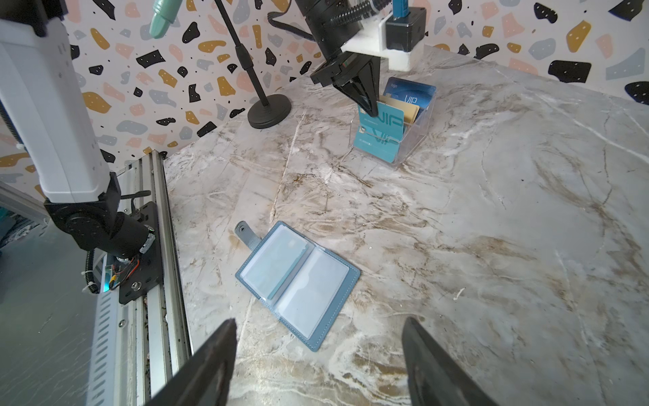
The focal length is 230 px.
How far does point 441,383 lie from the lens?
0.067 metres

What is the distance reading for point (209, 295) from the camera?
1.104 feet

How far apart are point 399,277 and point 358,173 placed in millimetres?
177

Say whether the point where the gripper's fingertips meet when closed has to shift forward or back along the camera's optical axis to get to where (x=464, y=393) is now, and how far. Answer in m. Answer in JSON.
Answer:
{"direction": "back", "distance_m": 0.035}

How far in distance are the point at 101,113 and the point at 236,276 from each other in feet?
1.754

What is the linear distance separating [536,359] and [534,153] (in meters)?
0.257

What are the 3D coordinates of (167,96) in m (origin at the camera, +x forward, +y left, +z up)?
(0.584, 0.391, 0.251)

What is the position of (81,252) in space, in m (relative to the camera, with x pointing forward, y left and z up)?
(0.463, 0.485, -0.099)

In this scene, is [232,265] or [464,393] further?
[232,265]

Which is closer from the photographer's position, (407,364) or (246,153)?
(407,364)

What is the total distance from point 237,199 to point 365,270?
0.271 metres

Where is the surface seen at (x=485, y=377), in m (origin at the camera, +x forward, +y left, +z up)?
(0.213, -0.156, -0.155)

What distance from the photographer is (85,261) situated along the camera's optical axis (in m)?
0.446

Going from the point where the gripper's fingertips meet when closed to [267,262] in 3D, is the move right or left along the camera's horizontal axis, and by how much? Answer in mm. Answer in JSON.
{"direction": "left", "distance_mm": 75}

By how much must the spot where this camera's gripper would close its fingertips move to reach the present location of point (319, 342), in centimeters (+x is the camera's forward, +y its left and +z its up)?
(16.7, -0.1, -10.2)

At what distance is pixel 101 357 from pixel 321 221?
0.361 meters

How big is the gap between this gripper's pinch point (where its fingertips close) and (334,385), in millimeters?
196

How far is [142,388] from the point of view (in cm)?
28.7

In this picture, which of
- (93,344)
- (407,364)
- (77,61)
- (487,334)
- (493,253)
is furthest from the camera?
(77,61)

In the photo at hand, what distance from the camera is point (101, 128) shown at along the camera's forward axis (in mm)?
553

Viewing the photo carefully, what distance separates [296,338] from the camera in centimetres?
27.3

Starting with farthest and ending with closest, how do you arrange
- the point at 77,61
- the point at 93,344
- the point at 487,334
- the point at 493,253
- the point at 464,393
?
the point at 77,61 > the point at 93,344 > the point at 493,253 > the point at 487,334 > the point at 464,393

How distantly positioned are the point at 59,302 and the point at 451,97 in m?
0.797

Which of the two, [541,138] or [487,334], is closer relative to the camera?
[487,334]

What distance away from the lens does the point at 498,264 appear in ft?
0.859

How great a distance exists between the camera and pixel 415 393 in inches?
3.29

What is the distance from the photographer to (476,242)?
28.1 cm
